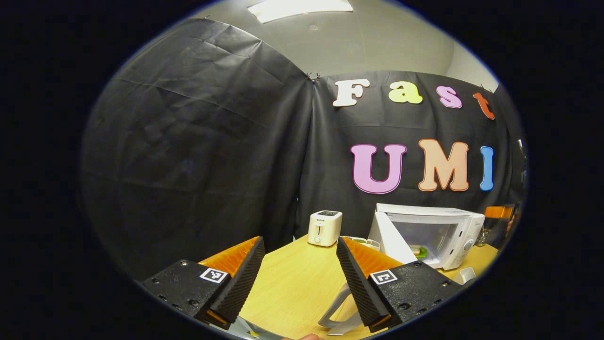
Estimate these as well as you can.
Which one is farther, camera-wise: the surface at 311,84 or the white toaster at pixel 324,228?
the surface at 311,84
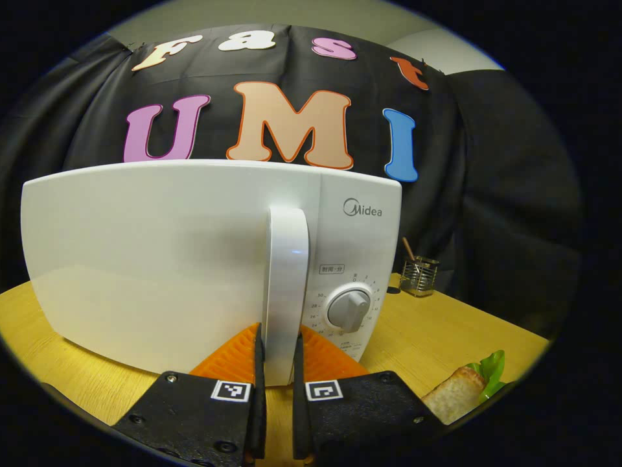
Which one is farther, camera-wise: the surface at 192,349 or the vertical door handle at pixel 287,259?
the surface at 192,349
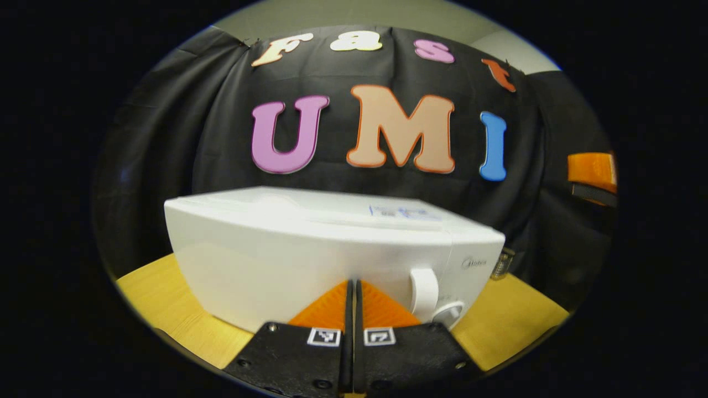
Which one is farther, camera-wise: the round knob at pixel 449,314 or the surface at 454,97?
the surface at 454,97
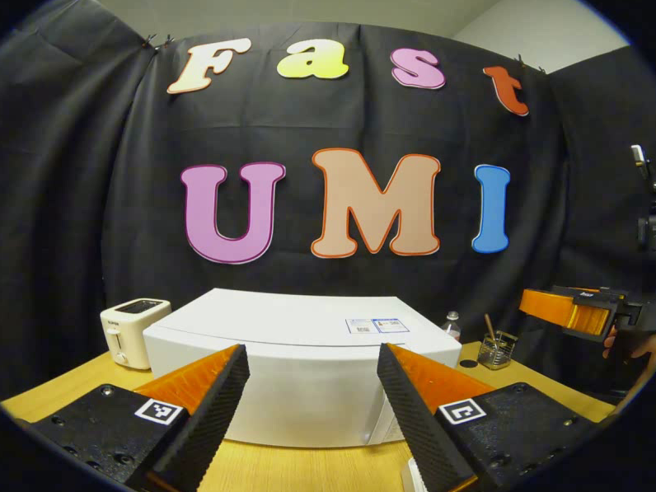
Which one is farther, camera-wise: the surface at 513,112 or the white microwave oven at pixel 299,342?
the surface at 513,112
